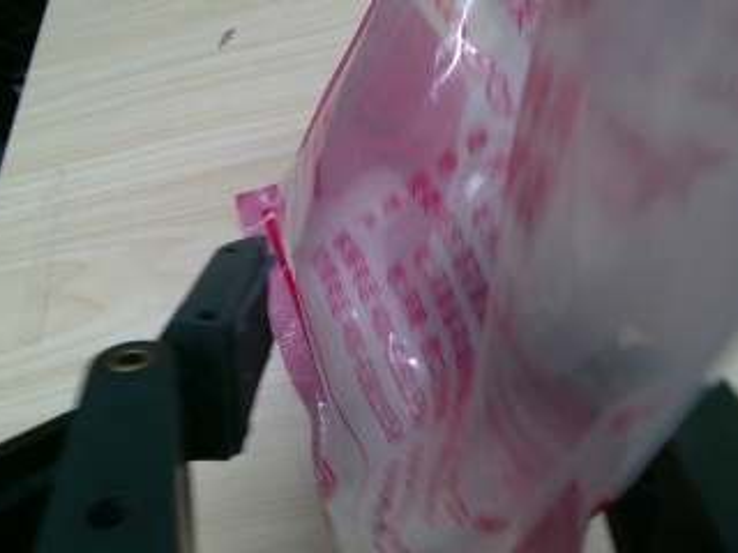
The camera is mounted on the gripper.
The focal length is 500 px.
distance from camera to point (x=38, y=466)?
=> 6.1 centimetres
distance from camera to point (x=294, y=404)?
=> 14.7 centimetres
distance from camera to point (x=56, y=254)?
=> 18.8 centimetres
